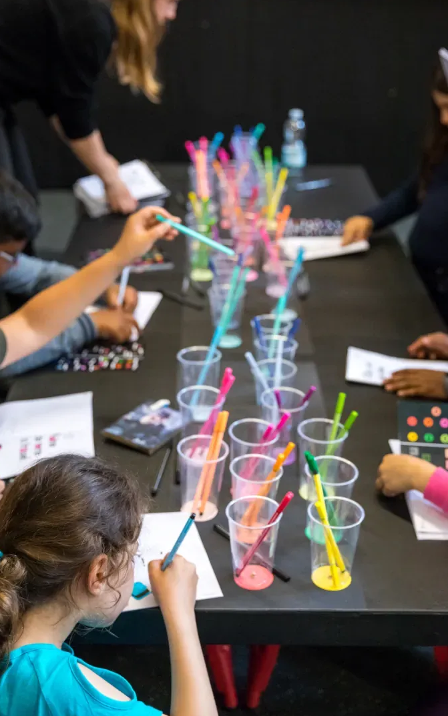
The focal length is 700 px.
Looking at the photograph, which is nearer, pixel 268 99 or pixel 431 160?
pixel 431 160

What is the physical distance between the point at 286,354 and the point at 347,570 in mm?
568

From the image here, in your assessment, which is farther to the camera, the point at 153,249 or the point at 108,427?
the point at 153,249

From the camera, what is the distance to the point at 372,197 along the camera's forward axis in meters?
2.60

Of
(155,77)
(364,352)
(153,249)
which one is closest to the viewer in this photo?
(364,352)

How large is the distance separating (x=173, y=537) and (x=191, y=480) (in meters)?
0.11

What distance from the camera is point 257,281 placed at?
1.95 meters

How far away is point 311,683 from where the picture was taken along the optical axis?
61.6 inches

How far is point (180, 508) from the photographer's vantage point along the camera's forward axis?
1.17 m

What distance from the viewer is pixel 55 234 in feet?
12.6

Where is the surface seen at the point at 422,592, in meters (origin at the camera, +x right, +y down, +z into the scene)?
(0.29, 0.34, 1.02)

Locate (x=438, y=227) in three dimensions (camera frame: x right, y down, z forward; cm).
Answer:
(65, -40, 211)

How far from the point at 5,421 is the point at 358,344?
2.74ft

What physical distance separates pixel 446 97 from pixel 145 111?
2.29 m

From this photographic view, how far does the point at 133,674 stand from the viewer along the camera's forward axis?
159 cm

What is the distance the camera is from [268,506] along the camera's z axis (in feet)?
3.56

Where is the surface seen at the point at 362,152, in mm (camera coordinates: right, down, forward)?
(805, -1192, 4034)

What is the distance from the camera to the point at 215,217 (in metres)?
2.31

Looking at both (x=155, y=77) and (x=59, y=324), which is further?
(x=155, y=77)

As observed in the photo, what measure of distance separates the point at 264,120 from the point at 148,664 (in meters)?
3.15

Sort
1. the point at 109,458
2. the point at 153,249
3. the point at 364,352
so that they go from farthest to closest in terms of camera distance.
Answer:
the point at 153,249 > the point at 364,352 > the point at 109,458

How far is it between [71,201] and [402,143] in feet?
6.42

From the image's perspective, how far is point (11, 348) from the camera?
4.46ft
